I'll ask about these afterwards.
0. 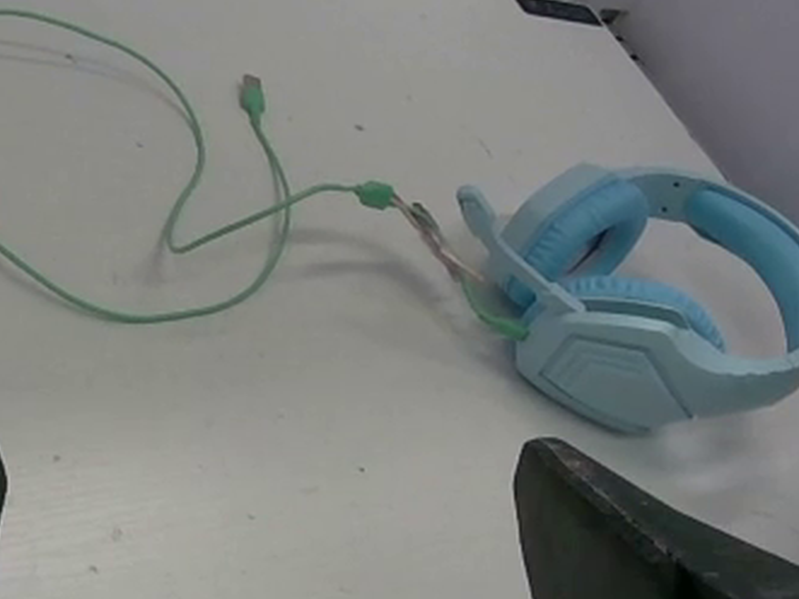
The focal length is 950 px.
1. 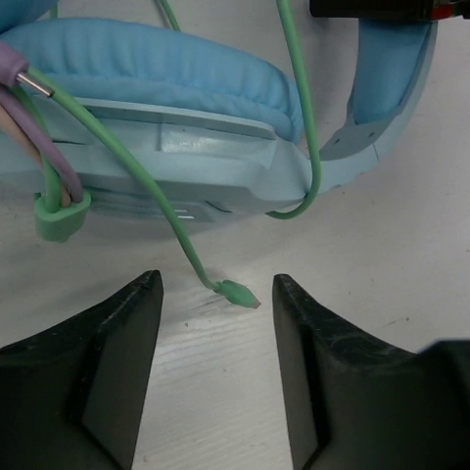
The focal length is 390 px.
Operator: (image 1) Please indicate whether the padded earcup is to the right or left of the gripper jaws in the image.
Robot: left
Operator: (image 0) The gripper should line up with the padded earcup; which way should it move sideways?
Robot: right
